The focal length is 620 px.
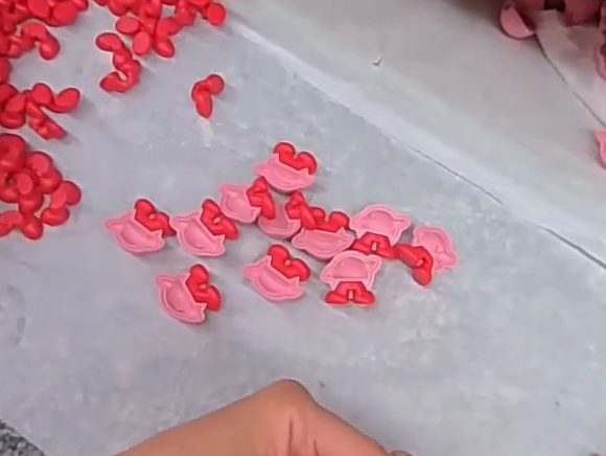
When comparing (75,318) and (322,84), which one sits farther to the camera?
(322,84)

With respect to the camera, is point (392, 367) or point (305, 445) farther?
point (392, 367)

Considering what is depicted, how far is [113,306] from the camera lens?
0.390 metres

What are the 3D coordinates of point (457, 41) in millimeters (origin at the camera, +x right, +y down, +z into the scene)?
(110, -133, 440)

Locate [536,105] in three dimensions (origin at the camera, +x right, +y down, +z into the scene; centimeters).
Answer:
(16.4, -8.6, 43.3)

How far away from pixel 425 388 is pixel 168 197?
0.683 ft

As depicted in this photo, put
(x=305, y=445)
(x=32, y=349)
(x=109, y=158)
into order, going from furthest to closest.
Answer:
(x=109, y=158) > (x=32, y=349) > (x=305, y=445)

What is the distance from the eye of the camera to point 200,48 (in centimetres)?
45.2

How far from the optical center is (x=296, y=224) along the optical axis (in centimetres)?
39.6

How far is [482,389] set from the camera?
0.386m

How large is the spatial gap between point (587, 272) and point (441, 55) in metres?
0.180

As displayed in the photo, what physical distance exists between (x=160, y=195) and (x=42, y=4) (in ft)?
0.550

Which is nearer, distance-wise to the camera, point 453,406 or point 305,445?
point 305,445

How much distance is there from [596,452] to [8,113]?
0.440 m

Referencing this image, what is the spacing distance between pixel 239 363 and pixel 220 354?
1.3 cm

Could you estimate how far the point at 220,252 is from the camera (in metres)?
0.397

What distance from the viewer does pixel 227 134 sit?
43.3cm

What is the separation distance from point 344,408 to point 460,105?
8.71 inches

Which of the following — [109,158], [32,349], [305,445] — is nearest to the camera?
[305,445]

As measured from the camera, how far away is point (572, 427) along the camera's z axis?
0.386 meters

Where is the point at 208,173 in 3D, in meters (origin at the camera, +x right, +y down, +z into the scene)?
(-0.065, -0.037, 0.422)

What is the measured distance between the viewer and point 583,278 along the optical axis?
1.368 ft

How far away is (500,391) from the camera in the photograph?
1.267ft
